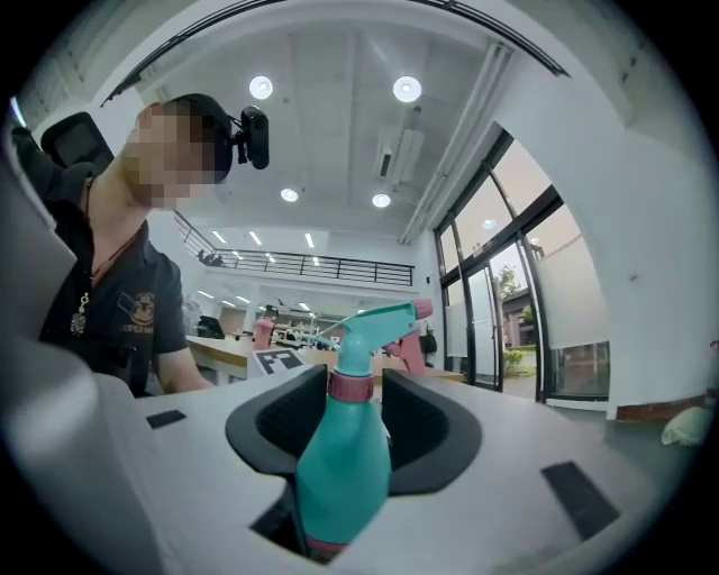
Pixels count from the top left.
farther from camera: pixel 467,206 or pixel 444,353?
pixel 444,353
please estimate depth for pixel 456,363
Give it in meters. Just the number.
3.0
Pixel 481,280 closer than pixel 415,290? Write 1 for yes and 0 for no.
1
